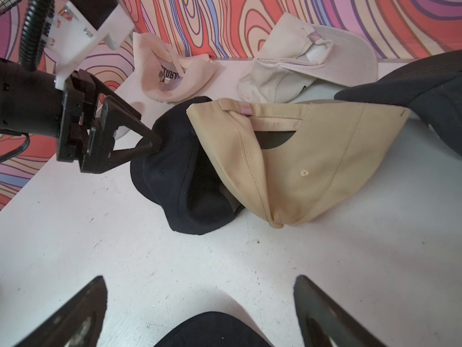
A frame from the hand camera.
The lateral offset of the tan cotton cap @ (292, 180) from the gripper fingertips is 11 cm right.
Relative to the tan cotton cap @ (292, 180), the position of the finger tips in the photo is lower.
